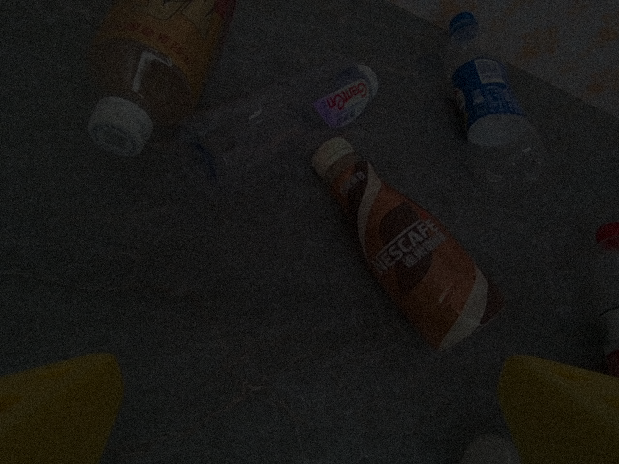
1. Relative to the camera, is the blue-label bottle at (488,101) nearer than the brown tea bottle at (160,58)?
nope
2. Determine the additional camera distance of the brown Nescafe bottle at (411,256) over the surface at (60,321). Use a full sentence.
The distance from the camera to the brown Nescafe bottle at (411,256) exceeds that to the surface at (60,321) by 5.3 centimetres.
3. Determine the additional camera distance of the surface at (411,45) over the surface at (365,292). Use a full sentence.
The offset in depth of the surface at (411,45) relative to the surface at (365,292) is 17.4 centimetres.
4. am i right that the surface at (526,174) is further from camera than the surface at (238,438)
yep
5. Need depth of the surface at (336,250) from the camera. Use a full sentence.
From the viewpoint of this photo, the surface at (336,250) is 27.8 centimetres away.
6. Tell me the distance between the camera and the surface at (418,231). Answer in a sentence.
The distance between the camera and the surface at (418,231) comes out to 24.5 centimetres.
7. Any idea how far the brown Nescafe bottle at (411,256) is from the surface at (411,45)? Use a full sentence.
The surface at (411,45) lies at a distance from the brown Nescafe bottle at (411,256) of about 31.8 centimetres.
